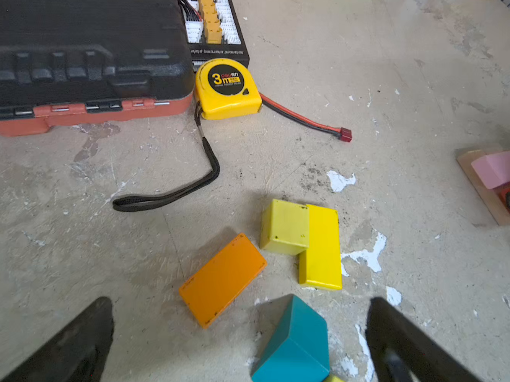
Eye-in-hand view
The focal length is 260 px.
To touch the yellow cube seen at (319, 272) and then the orange brick seen at (227, 274), should the gripper travel to the left or right?
left
Pushing the black case seen at (13, 27) rightward: does that bring it nearer the image centre?
yes
Which gripper side, right or left, should face away from the yellow cube seen at (319, 272) for a sideways push, as the camera sees it?
left
Rotate the picture 90 degrees clockwise: which edge, bottom or top, is the black case seen at (13, 27) now closer to?
top
